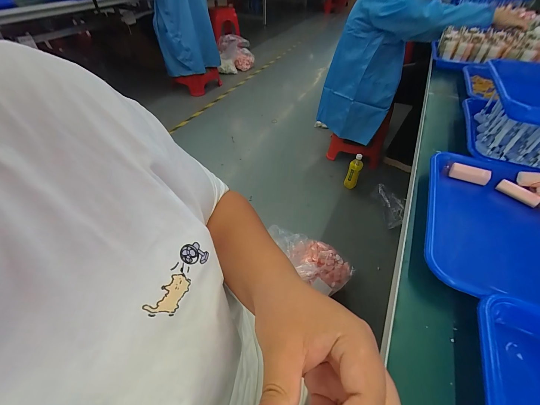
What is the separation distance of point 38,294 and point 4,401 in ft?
0.17

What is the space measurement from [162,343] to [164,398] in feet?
0.12

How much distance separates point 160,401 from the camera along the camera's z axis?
17.6 centimetres

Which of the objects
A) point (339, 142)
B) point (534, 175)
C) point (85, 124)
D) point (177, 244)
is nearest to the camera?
point (85, 124)

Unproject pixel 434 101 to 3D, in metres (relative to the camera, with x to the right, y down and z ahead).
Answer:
(0.388, -0.240, 0.576)

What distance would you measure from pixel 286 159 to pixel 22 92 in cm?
168.8

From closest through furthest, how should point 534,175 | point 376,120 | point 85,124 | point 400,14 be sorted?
1. point 85,124
2. point 534,175
3. point 400,14
4. point 376,120

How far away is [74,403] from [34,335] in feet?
0.16

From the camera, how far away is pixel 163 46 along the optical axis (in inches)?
72.27

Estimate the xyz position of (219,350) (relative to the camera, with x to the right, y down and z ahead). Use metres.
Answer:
(-0.047, 0.137, 0.224)

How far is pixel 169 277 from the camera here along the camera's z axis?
0.20 metres

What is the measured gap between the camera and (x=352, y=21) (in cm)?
102.2

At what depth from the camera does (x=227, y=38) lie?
229.9 centimetres

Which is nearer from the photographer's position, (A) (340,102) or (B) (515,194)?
(B) (515,194)

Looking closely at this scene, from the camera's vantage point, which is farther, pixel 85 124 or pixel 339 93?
pixel 339 93

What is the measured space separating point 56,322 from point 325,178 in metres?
1.57

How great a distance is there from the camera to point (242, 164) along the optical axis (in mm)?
1786

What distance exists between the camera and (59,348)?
0.15 m

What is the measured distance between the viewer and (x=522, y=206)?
0.34 meters

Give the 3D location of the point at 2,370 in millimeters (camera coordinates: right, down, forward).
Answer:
(-141, 89, 128)

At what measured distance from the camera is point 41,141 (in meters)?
0.15

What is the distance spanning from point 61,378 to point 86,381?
1.4cm

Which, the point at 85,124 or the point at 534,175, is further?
the point at 534,175
